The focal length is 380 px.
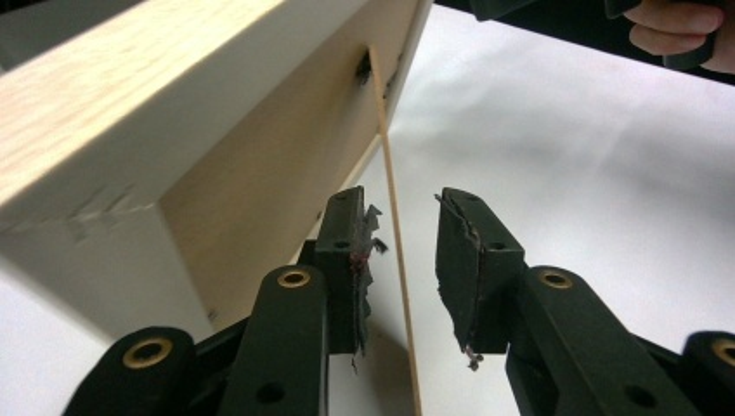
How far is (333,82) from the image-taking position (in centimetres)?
16.6

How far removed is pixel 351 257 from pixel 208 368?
0.032 meters

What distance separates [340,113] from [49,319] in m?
0.236

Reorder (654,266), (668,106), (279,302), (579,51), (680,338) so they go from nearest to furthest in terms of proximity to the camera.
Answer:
(279,302)
(680,338)
(654,266)
(668,106)
(579,51)

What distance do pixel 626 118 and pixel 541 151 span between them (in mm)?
102

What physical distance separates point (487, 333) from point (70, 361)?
0.862 feet

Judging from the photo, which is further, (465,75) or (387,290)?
(465,75)

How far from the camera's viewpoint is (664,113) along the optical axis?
358 mm

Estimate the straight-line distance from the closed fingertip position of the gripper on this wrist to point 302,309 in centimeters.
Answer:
5.6

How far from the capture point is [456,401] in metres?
0.205

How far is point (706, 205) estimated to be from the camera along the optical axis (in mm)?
286

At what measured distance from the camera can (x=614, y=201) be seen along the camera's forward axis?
0.292 meters

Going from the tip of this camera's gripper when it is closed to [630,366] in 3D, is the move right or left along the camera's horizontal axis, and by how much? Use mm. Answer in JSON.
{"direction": "right", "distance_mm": 26}

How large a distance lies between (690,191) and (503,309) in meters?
0.318

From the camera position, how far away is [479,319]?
0.079m

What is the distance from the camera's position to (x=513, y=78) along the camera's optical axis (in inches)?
16.01

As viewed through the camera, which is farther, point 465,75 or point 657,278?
point 465,75

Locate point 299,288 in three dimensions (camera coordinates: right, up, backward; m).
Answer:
(-0.012, -0.015, -0.068)

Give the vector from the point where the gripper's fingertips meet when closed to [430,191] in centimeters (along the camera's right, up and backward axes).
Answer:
(4.2, 2.1, -19.2)

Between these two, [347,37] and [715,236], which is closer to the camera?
[347,37]

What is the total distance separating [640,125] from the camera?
0.349 m

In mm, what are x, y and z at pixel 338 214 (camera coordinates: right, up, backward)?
(-7, -1, -93)

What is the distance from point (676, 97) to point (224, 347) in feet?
1.557

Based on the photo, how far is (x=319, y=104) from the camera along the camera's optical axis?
0.531 ft

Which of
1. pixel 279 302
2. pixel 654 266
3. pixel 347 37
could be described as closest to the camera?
pixel 279 302

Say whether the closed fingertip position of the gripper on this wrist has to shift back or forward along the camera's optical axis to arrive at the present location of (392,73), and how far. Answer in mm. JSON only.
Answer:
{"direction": "forward", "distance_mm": 143}

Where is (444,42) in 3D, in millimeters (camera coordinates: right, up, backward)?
(96, 206, -465)
